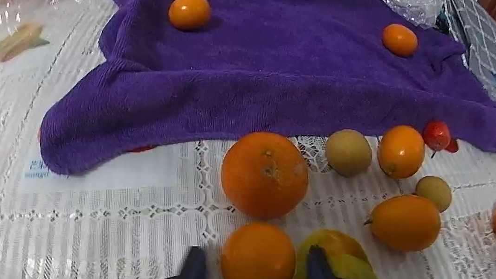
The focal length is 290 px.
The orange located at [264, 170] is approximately 3.8 cm in width.
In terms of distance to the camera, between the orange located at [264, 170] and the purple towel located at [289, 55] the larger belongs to the purple towel.
